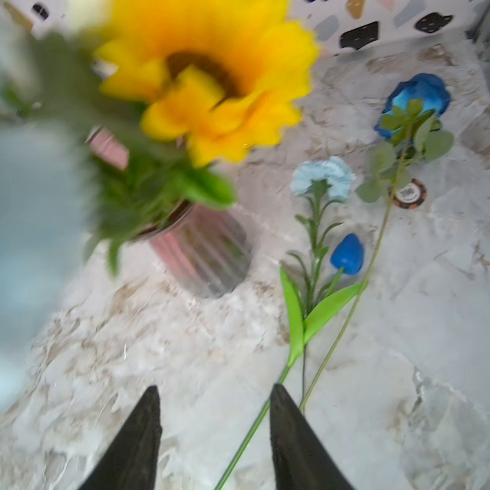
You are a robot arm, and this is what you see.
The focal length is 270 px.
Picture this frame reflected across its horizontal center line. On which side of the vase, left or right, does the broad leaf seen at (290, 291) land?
right
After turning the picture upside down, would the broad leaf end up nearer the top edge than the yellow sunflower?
yes
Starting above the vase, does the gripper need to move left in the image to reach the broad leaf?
no
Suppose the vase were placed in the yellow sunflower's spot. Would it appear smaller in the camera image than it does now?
no
